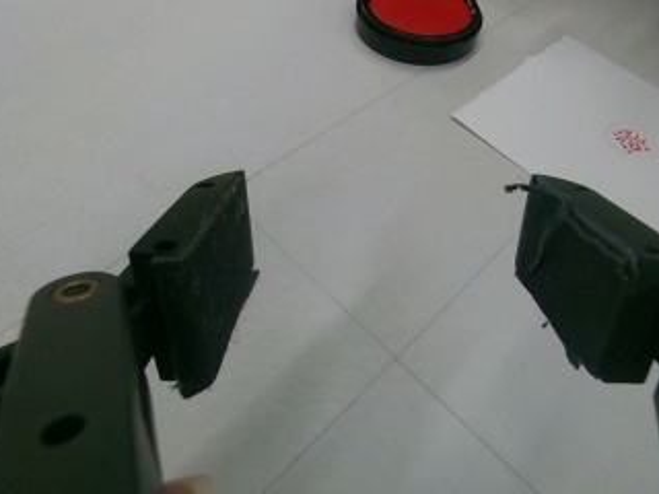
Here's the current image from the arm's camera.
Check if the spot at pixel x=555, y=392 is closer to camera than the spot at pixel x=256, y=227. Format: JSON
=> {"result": true}
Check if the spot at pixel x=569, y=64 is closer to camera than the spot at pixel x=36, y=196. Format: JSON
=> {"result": false}
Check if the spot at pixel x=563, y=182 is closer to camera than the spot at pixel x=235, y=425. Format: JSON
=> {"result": true}
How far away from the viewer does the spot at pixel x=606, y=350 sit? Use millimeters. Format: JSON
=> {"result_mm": 79}
